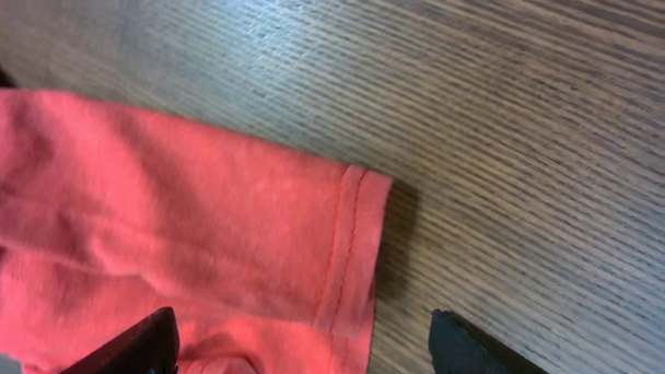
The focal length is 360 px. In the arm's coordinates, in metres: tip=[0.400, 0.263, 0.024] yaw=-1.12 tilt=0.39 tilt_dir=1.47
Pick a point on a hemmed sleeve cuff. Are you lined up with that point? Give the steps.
Hemmed sleeve cuff: pixel (349, 257)
Where the gripper would land: (338, 281)
Error right in the image ~ 0.003 m
Error up in the image ~ 0.009 m
Image right, in the arm's axes = (cos(yaw), sin(yaw)) = (cos(-1.12), sin(-1.12)) = (0.436, -0.900)
Image up, in the arm's axes = (-sin(yaw), cos(yaw)) = (0.900, 0.436)
Move = error right * image right + error up * image up = 0.003 * (0.436, -0.900) + 0.009 * (0.900, 0.436) = (0.009, 0.001) m
New position = tip + move = (0.400, 0.263) + (0.009, 0.001) = (0.409, 0.264) m
Length of the move = sqrt(0.009**2 + 0.001**2) = 0.009 m
Lined up (within 0.02 m)? 0.009 < 0.02, so yes
